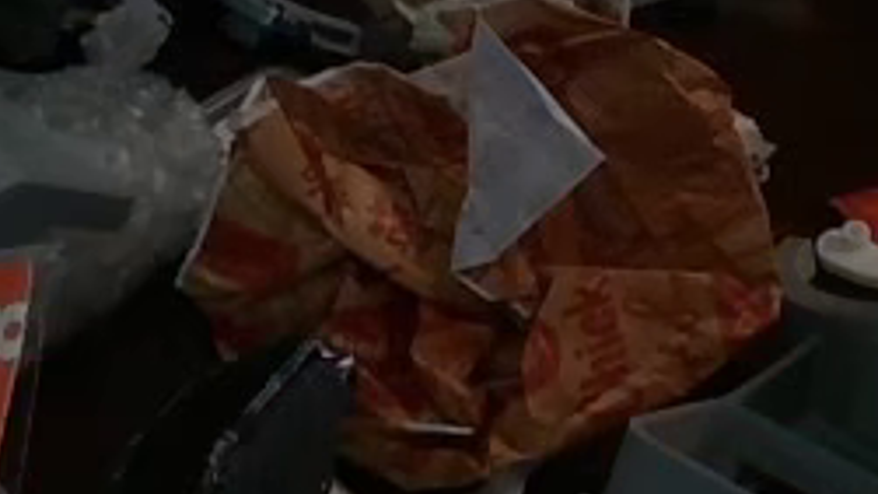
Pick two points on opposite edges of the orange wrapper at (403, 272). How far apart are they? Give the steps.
Actual span ≈ 12.8 cm
Edge pixels: (219, 341), (740, 148)
Apparent span = sqrt((740 - 219)^2 + (341 - 148)^2) = 556 px
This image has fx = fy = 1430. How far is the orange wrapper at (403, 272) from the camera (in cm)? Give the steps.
Depth = focal length * actual span / apparent span = 1430 * 12.8 / 556 = 32.9 cm
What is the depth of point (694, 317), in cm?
31.9
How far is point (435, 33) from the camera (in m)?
0.473
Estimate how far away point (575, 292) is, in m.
0.307
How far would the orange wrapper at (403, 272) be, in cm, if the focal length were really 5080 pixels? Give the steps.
Depth = focal length * actual span / apparent span = 5080 * 12.8 / 556 = 116.9 cm
